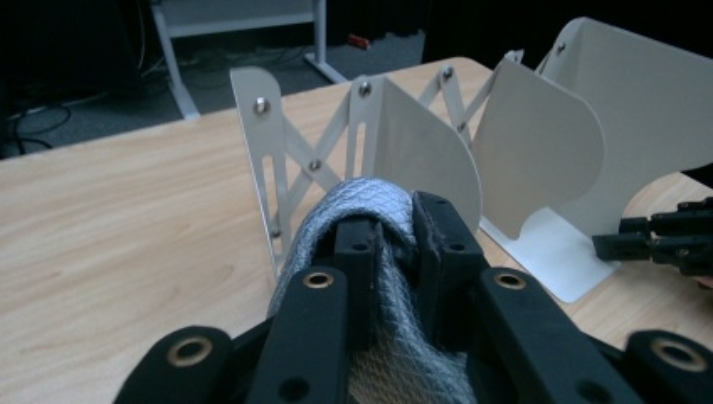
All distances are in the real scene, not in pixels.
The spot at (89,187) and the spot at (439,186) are 33.6 cm apart.
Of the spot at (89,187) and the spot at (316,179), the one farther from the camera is the spot at (89,187).
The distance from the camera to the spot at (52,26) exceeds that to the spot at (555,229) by 93.0 cm.
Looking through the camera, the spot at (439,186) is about 20.4 cm away.
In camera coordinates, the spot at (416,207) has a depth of 9.8 cm.
